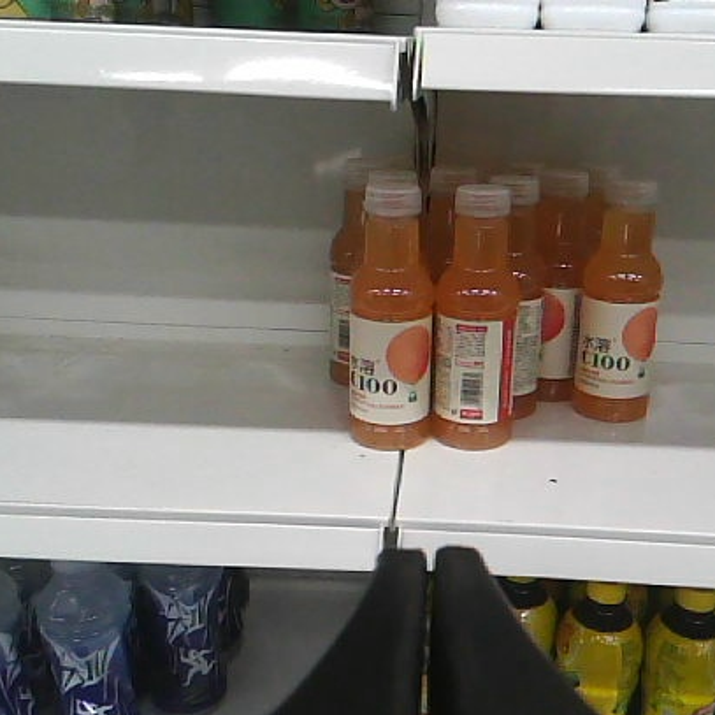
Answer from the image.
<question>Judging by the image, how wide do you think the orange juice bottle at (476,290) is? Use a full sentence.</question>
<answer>The breadth of the orange juice bottle at (476,290) is about 5.6 cm.</answer>
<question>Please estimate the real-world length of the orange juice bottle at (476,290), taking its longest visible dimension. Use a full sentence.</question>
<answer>At full length, the orange juice bottle at (476,290) measures close to 19.5 cm.</answer>
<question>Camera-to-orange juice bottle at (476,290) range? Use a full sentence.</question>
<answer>The distance from the camera to the orange juice bottle at (476,290) is 62.6 cm.</answer>
